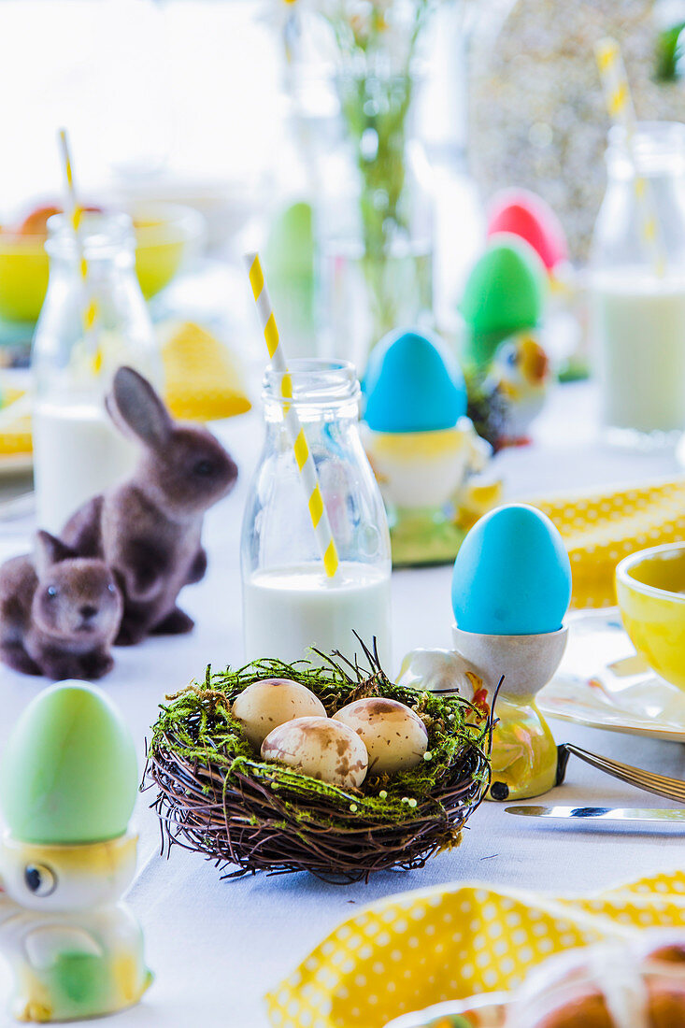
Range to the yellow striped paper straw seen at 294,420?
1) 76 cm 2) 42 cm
1) 76 cm
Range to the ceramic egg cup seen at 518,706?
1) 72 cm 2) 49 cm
1) 72 cm
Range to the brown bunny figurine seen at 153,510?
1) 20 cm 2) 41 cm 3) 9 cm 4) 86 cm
4) 86 cm
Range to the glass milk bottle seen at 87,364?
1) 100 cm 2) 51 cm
1) 100 cm
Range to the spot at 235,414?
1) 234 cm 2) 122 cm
2) 122 cm
